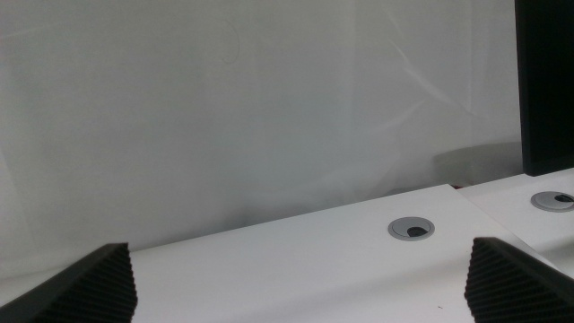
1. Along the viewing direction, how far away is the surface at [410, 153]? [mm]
About 660 millimetres.
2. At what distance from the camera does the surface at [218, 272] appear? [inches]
About 19.9 inches.
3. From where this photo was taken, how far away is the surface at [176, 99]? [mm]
About 549 millimetres.
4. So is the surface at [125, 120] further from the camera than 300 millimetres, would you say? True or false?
True.
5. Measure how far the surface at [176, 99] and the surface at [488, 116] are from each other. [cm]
About 49.9 centimetres.
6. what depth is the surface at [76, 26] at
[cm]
About 49.8 centimetres.
